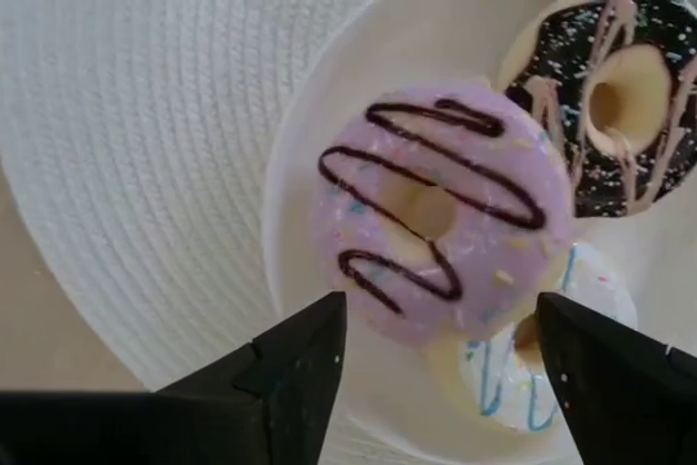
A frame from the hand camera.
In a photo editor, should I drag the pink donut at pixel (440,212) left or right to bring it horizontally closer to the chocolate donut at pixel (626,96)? right
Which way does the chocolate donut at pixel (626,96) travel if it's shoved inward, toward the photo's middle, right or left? left
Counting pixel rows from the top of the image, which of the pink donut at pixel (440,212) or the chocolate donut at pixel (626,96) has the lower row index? the chocolate donut
